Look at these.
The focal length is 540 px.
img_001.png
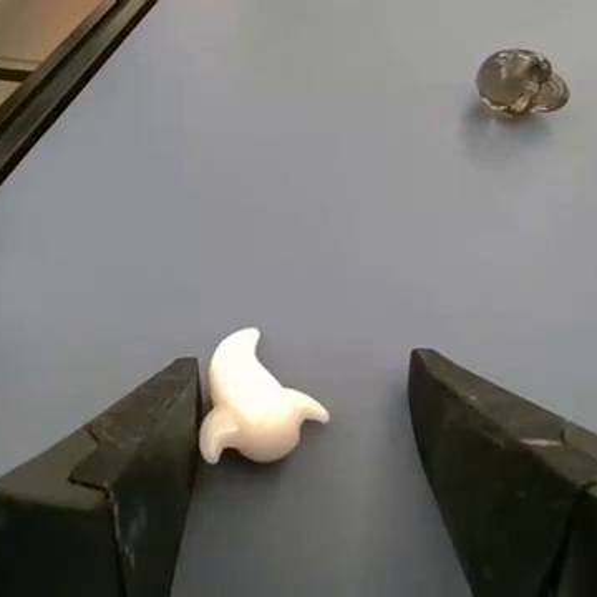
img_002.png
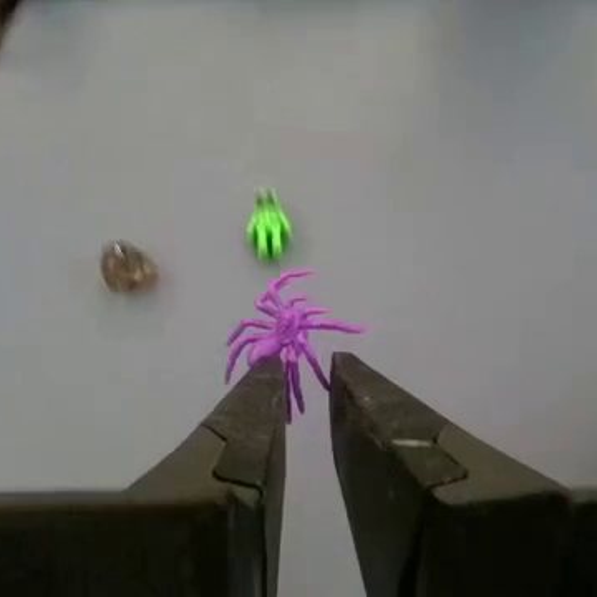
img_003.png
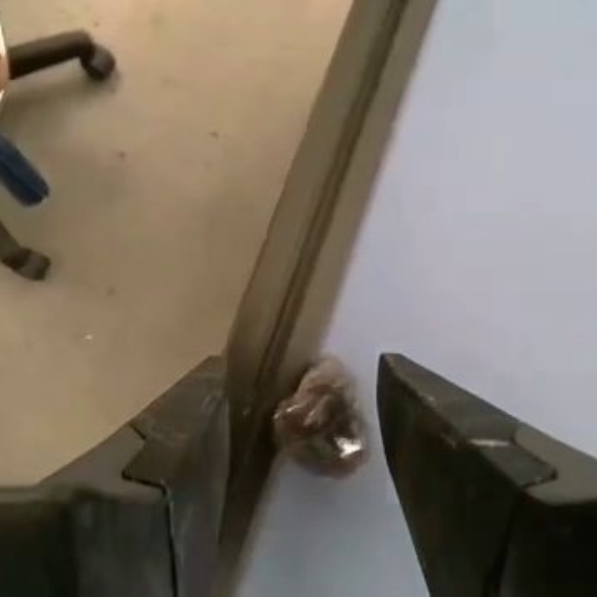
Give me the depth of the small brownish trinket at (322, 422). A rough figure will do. About 12 cm.
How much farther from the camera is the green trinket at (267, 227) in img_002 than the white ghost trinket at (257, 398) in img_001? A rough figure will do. 14 cm.
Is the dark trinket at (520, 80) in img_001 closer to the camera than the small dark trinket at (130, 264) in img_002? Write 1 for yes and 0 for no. 1
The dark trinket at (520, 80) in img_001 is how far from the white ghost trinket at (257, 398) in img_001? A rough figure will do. About 12 cm.
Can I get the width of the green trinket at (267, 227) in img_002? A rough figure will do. About 2 cm.
